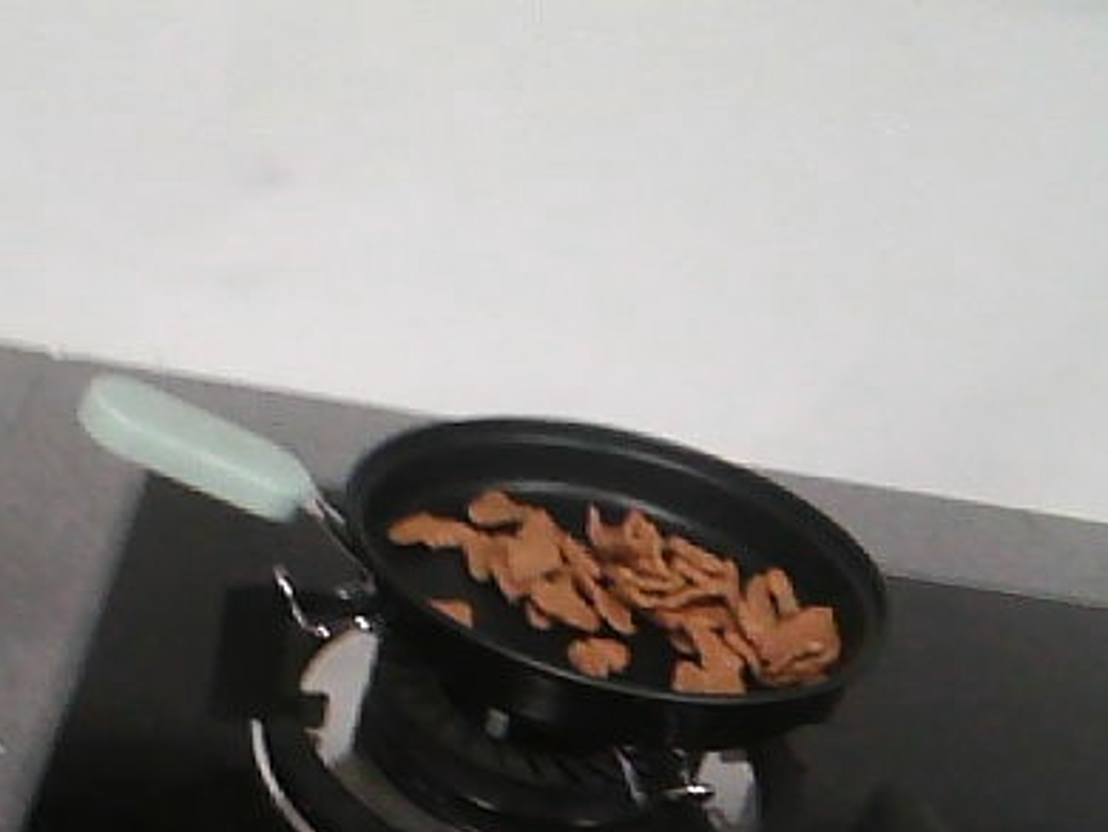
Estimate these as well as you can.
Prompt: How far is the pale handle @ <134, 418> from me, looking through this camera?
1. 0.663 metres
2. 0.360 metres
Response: 2.

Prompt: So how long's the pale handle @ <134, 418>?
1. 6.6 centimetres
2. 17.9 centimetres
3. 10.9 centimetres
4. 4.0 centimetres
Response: 1.

